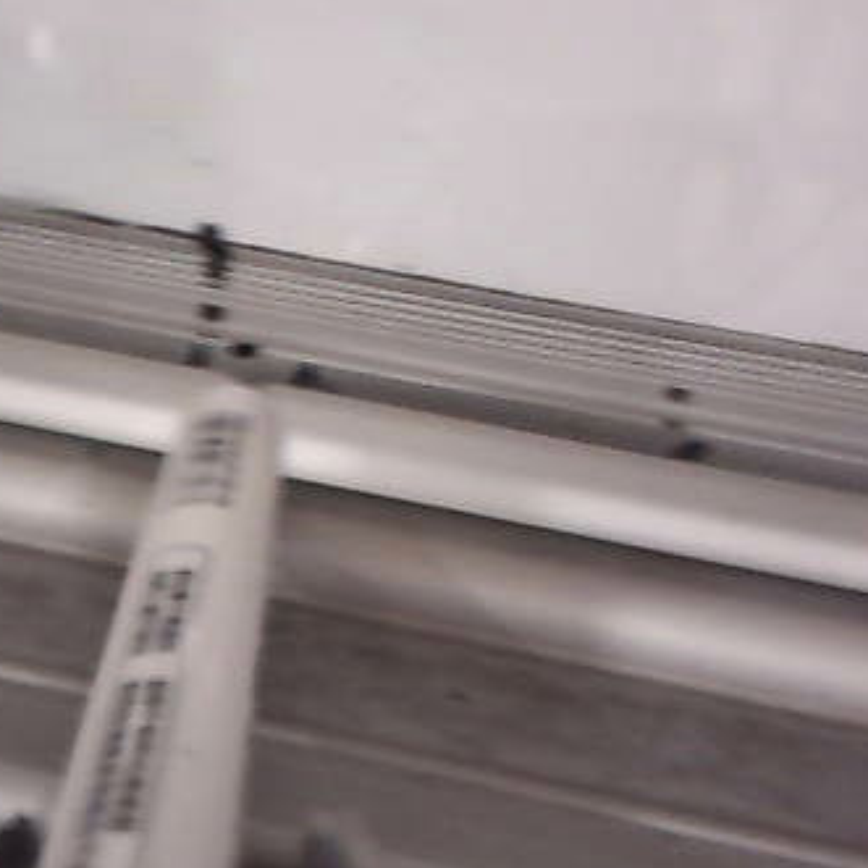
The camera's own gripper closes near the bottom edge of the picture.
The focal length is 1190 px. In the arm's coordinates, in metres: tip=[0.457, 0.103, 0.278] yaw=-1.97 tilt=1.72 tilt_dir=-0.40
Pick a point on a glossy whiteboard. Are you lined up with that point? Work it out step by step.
Glossy whiteboard: at (701, 40)
Spot straight below the gripper: (157, 853)
Offset right in the image ≈ 0.056 m
Offset up in the image ≈ 0.069 m
Image right, in the arm's axes = (cos(yaw), sin(yaw)) = (cos(-1.97), sin(-1.97)) = (-0.389, -0.921)
Image up, in the arm's axes = (-sin(yaw), cos(yaw)) = (0.921, -0.389)
Move = offset right * image right + offset up * image up = 0.056 * (-0.389, -0.921) + 0.069 * (0.921, -0.389) = (0.042, -0.078) m
Goal = tip + move = (0.457, 0.103) + (0.042, -0.078) = (0.499, 0.025) m
Distance to move = sqrt(0.042^2 + (-0.078)^2) = 0.089 m
Lined up (within 0.02 m)? 0.089 >= 0.02, so no
